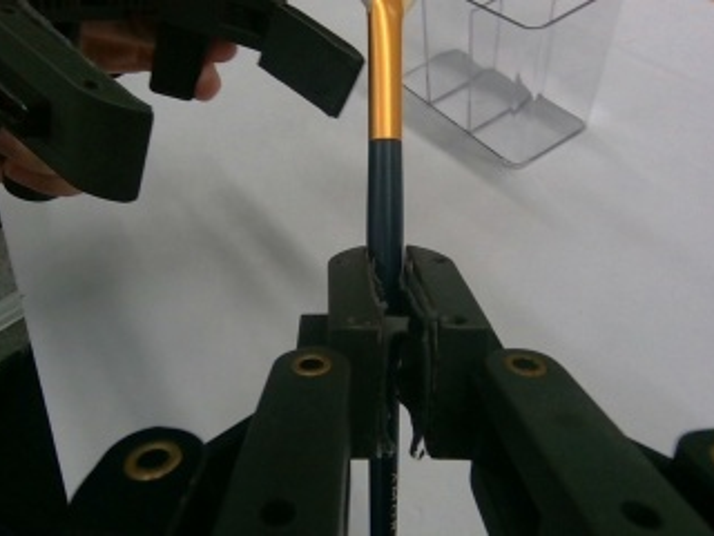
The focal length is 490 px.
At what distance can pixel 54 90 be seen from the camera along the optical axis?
9.4cm

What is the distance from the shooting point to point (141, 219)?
31.6 cm

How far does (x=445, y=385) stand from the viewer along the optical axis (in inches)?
3.05

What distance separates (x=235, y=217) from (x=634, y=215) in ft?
0.74

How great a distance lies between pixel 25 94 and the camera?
95mm

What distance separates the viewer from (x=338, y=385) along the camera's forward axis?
2.65 inches

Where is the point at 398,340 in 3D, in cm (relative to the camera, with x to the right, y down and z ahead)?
(0.7, 1.3, 8.7)

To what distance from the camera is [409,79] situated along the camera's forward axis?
347mm

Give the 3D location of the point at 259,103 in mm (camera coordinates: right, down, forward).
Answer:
(-75, -126, 369)

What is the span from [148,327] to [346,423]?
9.25 inches

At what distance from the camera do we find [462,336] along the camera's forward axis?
3.04 inches

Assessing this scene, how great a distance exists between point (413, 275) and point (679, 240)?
213 mm

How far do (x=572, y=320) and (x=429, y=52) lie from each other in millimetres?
182

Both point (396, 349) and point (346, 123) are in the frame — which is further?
point (346, 123)

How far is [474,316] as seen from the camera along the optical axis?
3.18 inches

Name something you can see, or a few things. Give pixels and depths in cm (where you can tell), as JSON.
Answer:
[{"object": "dark handle", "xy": [387, 224], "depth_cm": 9.5}, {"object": "brush", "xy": [382, 90], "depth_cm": 9.0}, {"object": "clear organiser", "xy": [509, 72]}]

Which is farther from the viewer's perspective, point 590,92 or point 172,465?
point 590,92

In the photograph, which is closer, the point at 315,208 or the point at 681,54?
the point at 315,208
